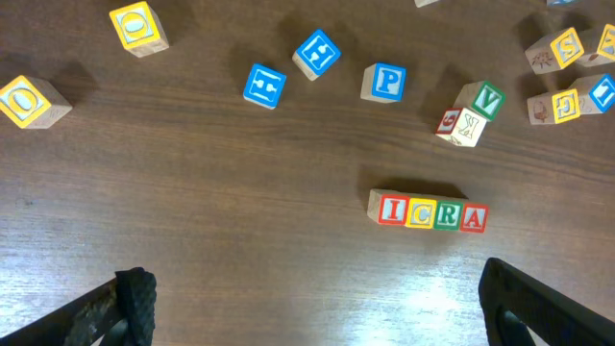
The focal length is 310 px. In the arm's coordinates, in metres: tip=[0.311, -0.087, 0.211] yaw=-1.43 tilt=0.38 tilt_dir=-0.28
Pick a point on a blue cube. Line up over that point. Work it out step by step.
Blue cube: pixel (265, 80)
Spot straight below the gripper: (270, 183)
Error right in the image ~ -0.006 m
Error up in the image ~ 0.095 m
Image right, in the arm's axes = (cos(yaw), sin(yaw)) = (cos(-1.43), sin(-1.43)) = (0.140, -0.990)
Image up, in the arm's axes = (-sin(yaw), cos(yaw)) = (0.990, 0.140)
Move = error right * image right + error up * image up = -0.006 * (0.140, -0.990) + 0.095 * (0.990, 0.140) = (0.093, 0.019) m
Target = tip + move = (0.311, -0.087) + (0.093, 0.019) = (0.404, -0.068) m
Distance to move = sqrt(0.093**2 + 0.019**2) = 0.095 m
Lined up to begin with (within 0.02 m)? 0.095 >= 0.02, so no
